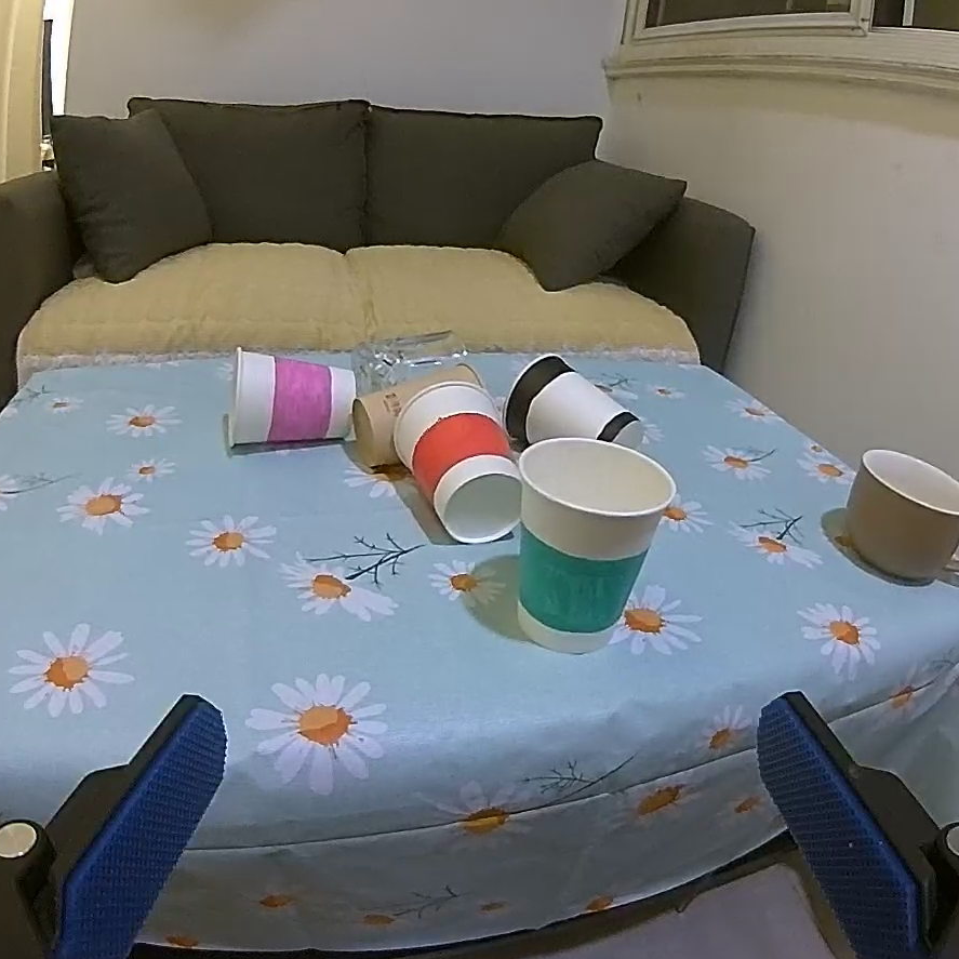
Report the depth value at the green-sleeved paper cup at (x=590, y=497). Report lengths in cm.
31 centimeters
Roughly how long would you say the green-sleeved paper cup at (x=590, y=497) is? Report lengths in cm.
11 centimeters
Estimate, in the real 3D scene, the distance from the beige mug at (x=909, y=511) to the brown cup at (x=374, y=414). Report lengths in cm.
38 centimeters
With the gripper opened to 10 centimeters, will the green-sleeved paper cup at (x=590, y=497) fit between the fingers? True or false?
True
